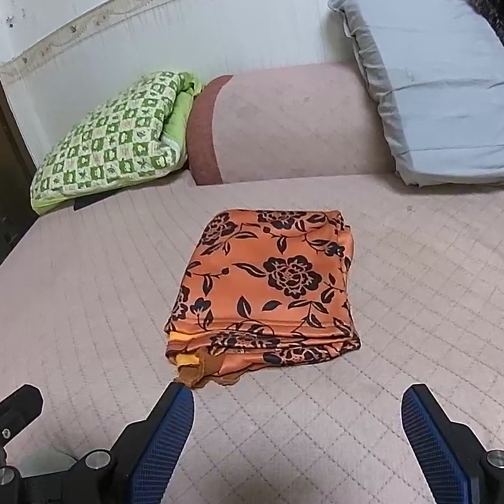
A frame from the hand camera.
The orange flowered garment: how wide (centimetres)? Use a full sentence. To fit around the orange flowered garment, the fingers should spread 21.9 cm.
Which of the orange flowered garment and the light blue cushion @ [459, 112] is at the front, depth-wise? Use a full sentence. The orange flowered garment and the light blue cushion @ [459, 112] differ in depth, and the closer of them is the orange flowered garment.
What's the length of the vector from the green patterned cushion @ [114, 148] to the quilted sofa seat @ [475, 300] (centimetres)? Use a full sentence. Measured in 3D, the distance from the green patterned cushion @ [114, 148] to the quilted sofa seat @ [475, 300] is 83.6 cm.
